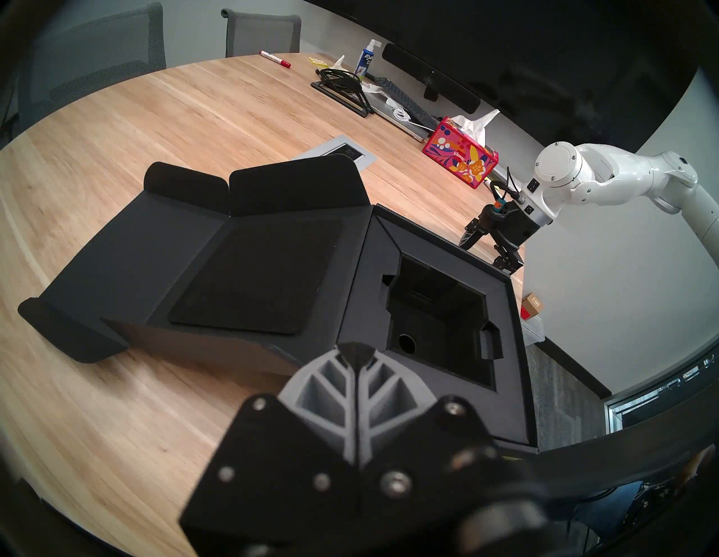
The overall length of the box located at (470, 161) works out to 225 millimeters.
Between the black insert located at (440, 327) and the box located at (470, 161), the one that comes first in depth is the black insert.
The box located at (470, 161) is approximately 118 millimeters in width.
